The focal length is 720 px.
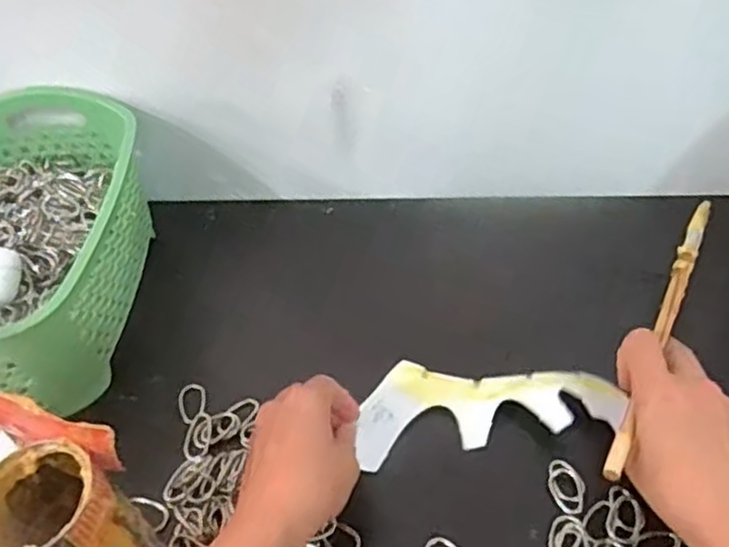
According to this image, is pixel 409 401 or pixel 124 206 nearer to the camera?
pixel 409 401

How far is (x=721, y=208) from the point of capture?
0.63 metres

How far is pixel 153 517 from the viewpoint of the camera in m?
0.47

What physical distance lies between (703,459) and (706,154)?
1.080ft

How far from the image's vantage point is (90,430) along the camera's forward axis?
36.2 cm

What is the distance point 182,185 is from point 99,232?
0.650 ft

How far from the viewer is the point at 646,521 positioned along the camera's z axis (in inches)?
17.39

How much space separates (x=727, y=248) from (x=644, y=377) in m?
0.27

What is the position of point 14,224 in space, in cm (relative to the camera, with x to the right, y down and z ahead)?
(-29.4, -4.1, 60.7)

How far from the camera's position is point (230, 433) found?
1.703 feet

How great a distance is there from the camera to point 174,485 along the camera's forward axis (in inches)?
19.27

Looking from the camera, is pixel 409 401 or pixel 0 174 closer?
pixel 409 401

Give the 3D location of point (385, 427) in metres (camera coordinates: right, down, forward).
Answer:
(0.015, 0.108, 0.506)

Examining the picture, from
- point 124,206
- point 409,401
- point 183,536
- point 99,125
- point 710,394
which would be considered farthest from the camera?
point 99,125

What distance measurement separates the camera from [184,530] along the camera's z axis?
0.47 meters

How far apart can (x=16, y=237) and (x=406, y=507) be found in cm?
39.1

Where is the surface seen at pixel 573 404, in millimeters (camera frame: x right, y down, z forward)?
(140, 88, 485)

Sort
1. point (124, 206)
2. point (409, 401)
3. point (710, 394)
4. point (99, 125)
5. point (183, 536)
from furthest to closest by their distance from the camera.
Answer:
1. point (99, 125)
2. point (124, 206)
3. point (409, 401)
4. point (183, 536)
5. point (710, 394)

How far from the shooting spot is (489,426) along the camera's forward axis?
49.3 cm

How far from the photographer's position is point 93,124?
655 millimetres

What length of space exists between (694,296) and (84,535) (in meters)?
0.54

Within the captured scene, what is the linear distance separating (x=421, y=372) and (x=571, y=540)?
153mm

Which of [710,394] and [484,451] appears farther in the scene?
[484,451]
